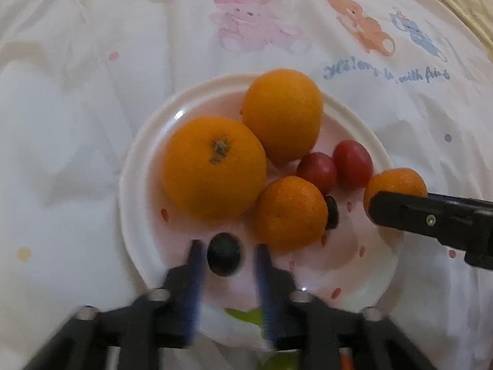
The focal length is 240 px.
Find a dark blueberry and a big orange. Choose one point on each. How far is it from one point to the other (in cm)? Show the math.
Dark blueberry: pixel (224, 254), depth ~ 11.9 cm
Big orange: pixel (214, 168), depth ~ 11.9 cm
Difference across the image ~ 4.3 cm
Depth difference = 11.9 - 11.9 = 0.0 cm
Straight-line distance = sqrt(difference across the image**2 + depth difference**2) = sqrt(4.3**2 + 0.0**2) = 4.3 cm
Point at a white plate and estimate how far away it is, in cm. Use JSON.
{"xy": [136, 188], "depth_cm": 14.0}
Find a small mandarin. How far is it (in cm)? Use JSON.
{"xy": [292, 210], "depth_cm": 13.3}
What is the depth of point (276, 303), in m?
0.077
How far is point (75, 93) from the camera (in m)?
0.163
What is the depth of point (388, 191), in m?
0.111
